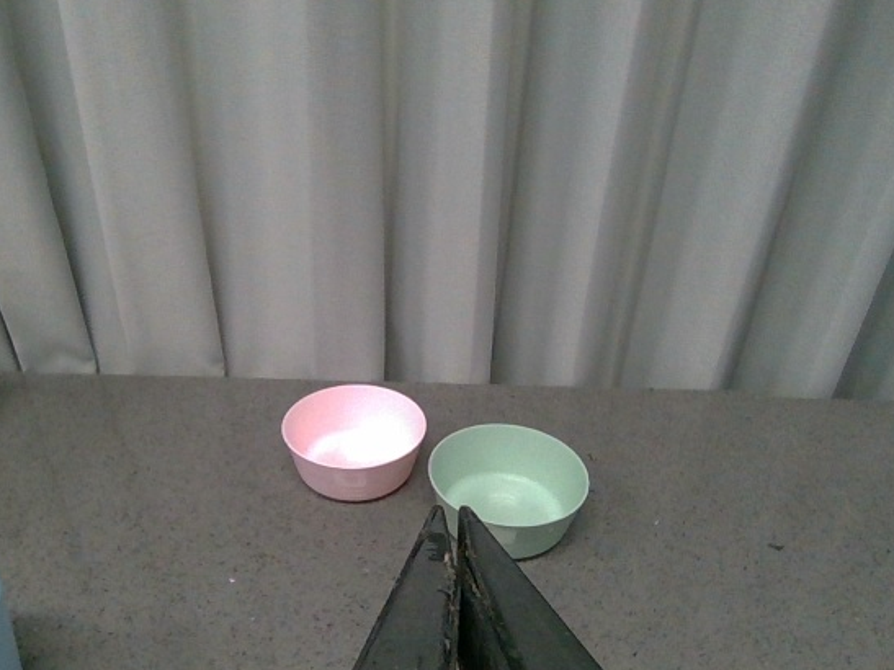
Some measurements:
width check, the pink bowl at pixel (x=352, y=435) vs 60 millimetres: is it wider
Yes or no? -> yes
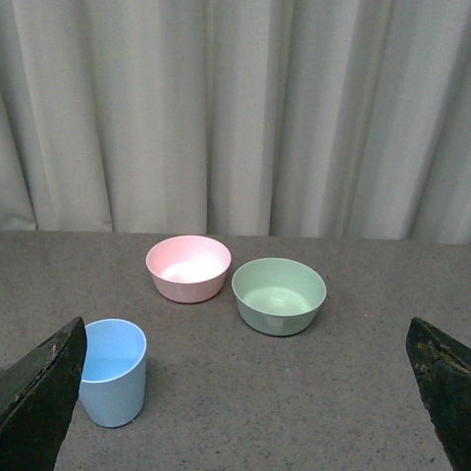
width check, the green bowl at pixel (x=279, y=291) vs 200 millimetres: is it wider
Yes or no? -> no
